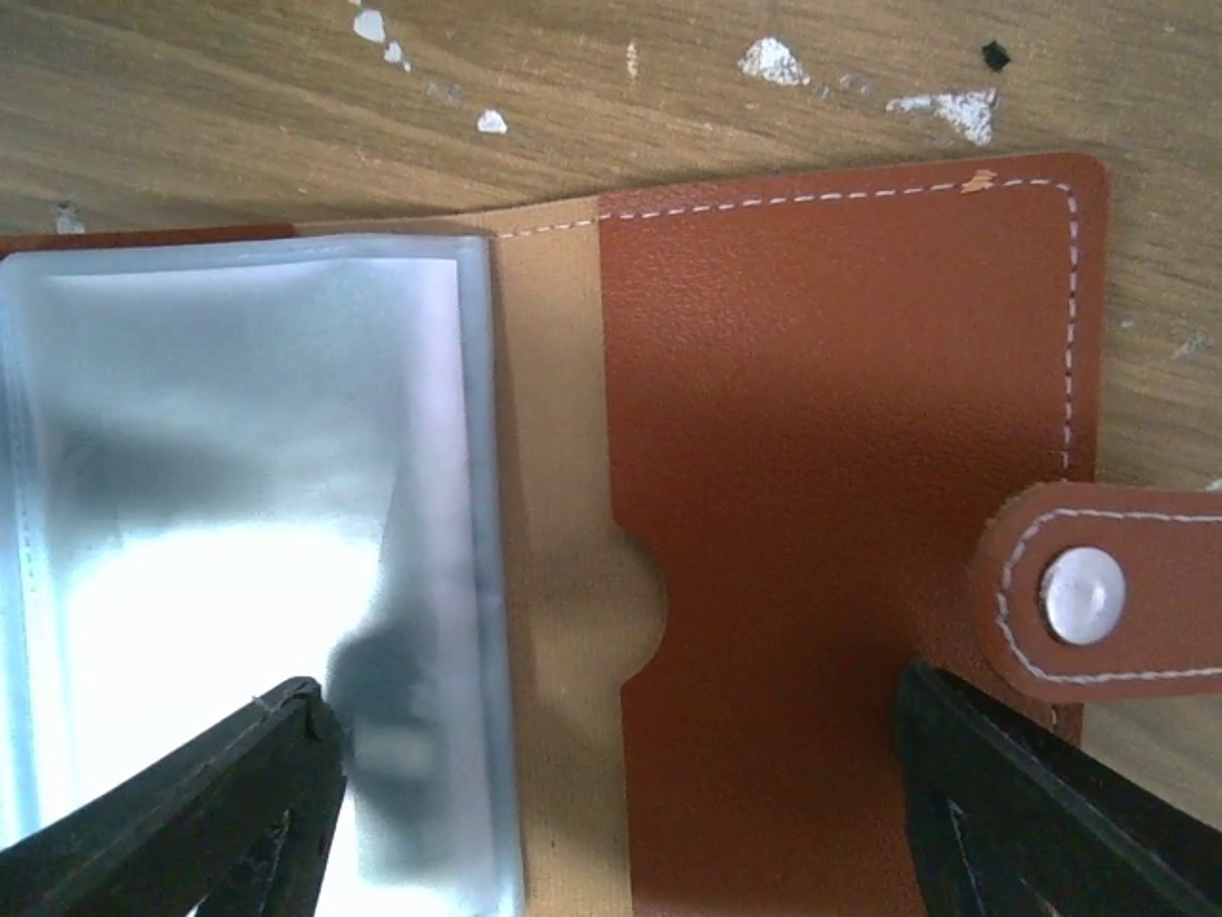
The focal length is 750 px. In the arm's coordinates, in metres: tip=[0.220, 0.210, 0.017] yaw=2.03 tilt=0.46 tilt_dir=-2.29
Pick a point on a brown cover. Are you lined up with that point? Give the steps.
Brown cover: pixel (1165, 533)
Going straight down, the gripper lands at: (626, 700)
Error right in the picture: about 0.061 m
Error up in the picture: about 0.026 m
Picture right, in the arm's axes = (cos(yaw), sin(yaw)) = (cos(2.03), sin(2.03)) = (-0.443, 0.896)
Picture up, in the arm's axes = (-sin(yaw), cos(yaw)) = (-0.896, -0.443)
Move = error right * picture right + error up * picture up = 0.061 * (-0.443, 0.896) + 0.026 * (-0.896, -0.443) = (-0.050, 0.043) m
Goal = tip + move = (0.220, 0.210) + (-0.050, 0.043) = (0.170, 0.253) m
Length of the move = sqrt((-0.050)^2 + 0.043^2) = 0.066 m
Lined up (within 0.02 m)? 0.066 >= 0.02, so no
